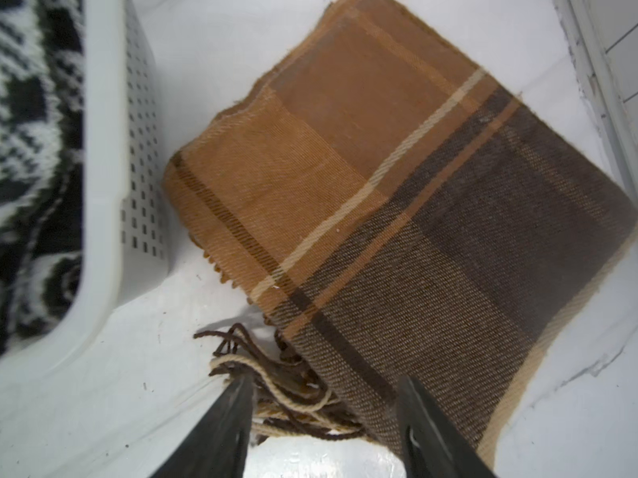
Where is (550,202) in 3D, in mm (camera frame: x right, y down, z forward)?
(149, -22, 168)

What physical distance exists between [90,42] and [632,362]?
37.0 cm

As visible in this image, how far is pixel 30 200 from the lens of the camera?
126 millimetres

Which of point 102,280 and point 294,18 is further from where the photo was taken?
point 294,18

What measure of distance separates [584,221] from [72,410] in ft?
1.21

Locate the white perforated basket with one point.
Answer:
[141,165]

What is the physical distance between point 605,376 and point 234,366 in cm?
26.2

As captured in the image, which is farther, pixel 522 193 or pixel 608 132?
pixel 608 132

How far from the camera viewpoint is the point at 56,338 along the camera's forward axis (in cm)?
10.3

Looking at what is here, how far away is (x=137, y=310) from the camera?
20.8cm

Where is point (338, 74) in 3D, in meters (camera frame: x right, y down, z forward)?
(0.015, -0.115, 0.200)

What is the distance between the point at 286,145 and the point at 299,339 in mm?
123

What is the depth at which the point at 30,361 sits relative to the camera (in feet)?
0.34

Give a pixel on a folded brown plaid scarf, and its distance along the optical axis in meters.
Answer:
(407,186), 0.179 meters

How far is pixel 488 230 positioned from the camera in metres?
0.17

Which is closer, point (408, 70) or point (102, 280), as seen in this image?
point (102, 280)

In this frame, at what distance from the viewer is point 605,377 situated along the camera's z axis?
0.603ft

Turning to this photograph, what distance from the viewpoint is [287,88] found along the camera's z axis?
0.20m

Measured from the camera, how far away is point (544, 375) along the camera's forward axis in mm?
186
